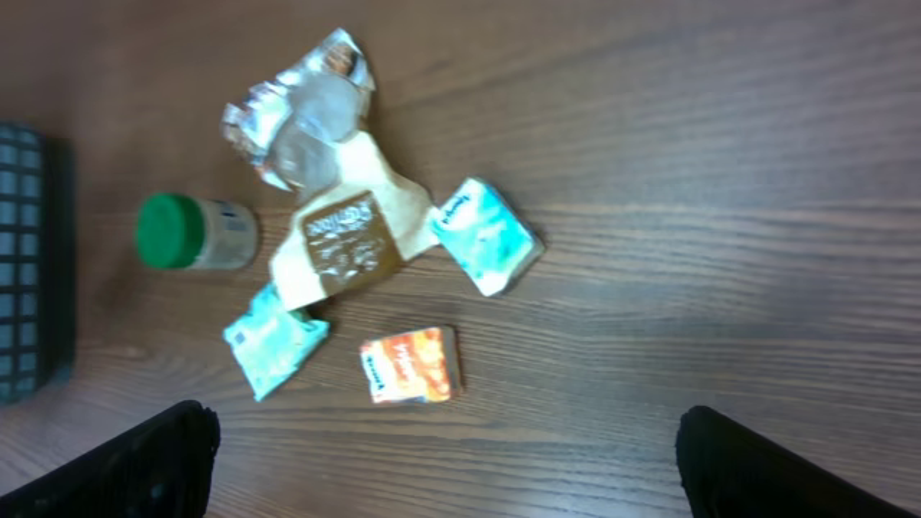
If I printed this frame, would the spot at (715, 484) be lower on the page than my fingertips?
yep

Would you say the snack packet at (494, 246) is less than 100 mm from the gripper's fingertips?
nope

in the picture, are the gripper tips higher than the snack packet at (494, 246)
nope

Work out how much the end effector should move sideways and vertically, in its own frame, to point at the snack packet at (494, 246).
24 mm right, 57 mm down

